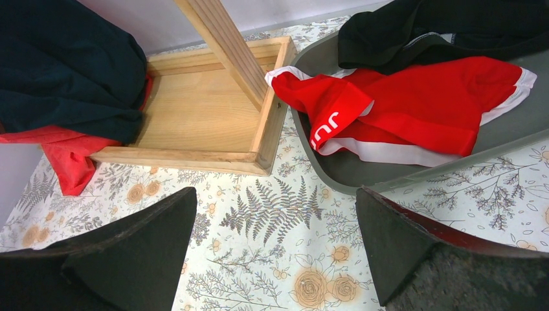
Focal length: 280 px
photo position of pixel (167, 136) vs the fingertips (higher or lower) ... Higher
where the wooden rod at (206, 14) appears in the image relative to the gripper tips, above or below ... Above
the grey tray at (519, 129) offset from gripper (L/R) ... Right: 0.287 m
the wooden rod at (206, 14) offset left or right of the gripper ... Left: 0.077 m
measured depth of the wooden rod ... 0.306 m
